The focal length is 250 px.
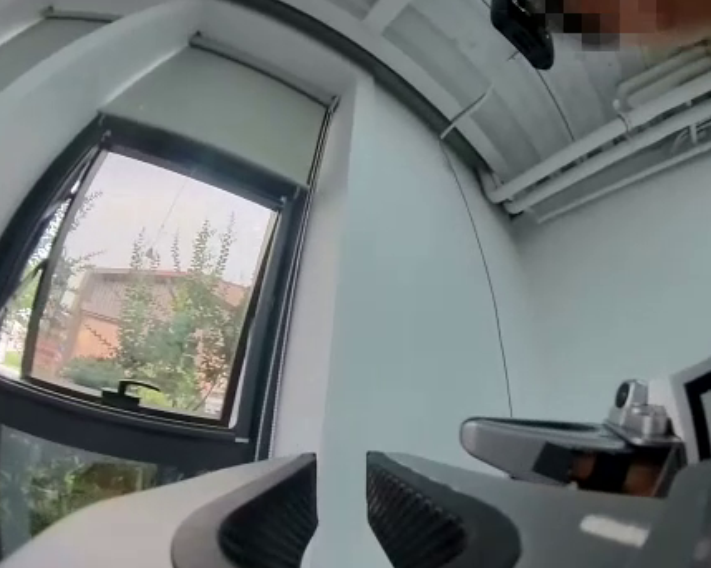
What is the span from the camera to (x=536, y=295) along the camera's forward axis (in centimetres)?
151.5

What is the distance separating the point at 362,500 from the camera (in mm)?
323

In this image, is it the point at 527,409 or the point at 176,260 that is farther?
the point at 527,409

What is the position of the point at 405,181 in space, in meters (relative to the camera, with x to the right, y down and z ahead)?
(0.171, -0.357, 0.856)

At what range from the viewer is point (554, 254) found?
4.999 feet

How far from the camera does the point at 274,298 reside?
2.193ft

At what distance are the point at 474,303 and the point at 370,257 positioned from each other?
0.49 meters

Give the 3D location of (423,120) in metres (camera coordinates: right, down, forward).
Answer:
(0.417, -1.022, 1.442)

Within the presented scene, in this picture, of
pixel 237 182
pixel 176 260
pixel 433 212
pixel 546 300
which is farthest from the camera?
pixel 546 300

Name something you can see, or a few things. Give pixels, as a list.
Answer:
- covering [241, 105]

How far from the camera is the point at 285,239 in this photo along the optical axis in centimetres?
77.1

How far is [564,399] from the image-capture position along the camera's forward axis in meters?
1.10

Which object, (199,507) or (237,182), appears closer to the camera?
(199,507)

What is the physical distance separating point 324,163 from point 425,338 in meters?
0.71

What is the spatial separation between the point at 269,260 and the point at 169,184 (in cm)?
45.0

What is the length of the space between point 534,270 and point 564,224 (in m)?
0.42

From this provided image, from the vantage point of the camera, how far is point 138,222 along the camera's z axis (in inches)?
24.71

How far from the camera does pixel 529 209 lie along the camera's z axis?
1691 mm
